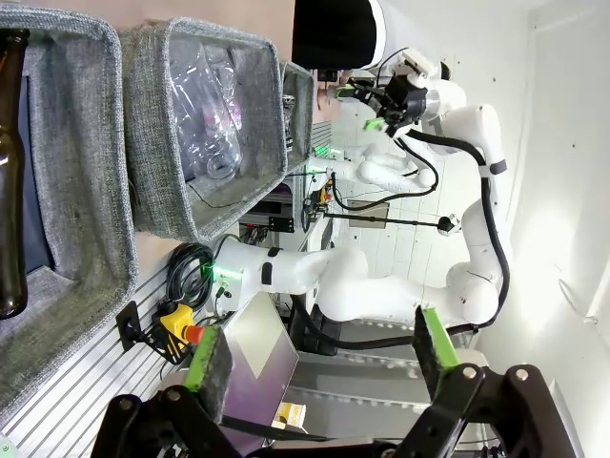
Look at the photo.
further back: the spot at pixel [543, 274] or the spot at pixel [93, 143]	the spot at pixel [543, 274]
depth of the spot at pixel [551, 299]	2293 mm
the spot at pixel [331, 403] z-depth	3077 mm
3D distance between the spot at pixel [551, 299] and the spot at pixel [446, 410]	3007 mm
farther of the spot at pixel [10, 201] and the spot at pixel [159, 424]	the spot at pixel [10, 201]
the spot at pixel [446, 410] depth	79 mm
